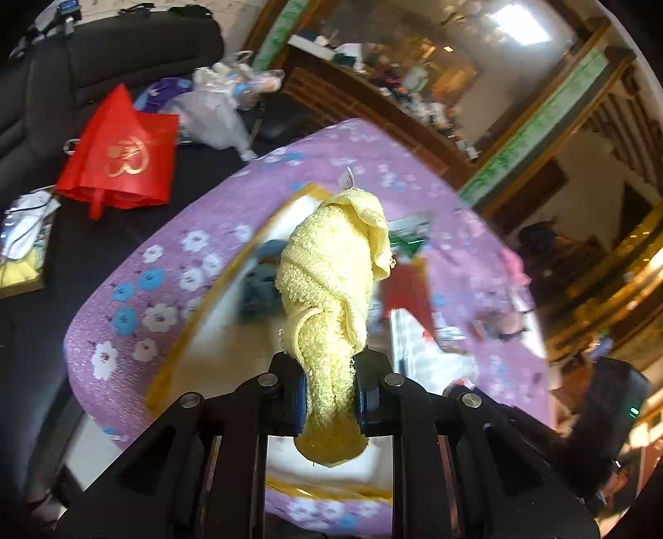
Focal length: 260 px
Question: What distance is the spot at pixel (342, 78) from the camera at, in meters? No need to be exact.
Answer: 0.99 m

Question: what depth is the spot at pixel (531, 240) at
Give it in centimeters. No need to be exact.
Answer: 249 cm

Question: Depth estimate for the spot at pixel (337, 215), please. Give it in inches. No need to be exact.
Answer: 5 in

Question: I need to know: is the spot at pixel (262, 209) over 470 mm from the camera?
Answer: no

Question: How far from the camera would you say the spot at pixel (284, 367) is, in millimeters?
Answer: 81 mm

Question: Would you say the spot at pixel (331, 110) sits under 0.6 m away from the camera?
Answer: no

